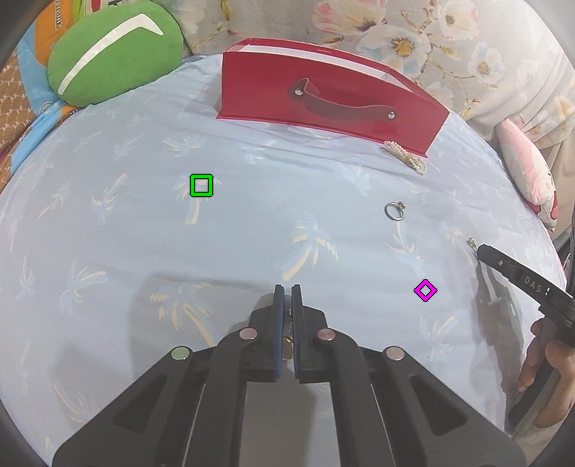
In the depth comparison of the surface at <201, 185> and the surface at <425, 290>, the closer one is the surface at <425, 290>.
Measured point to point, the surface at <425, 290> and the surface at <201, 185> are 20.4 centimetres apart.
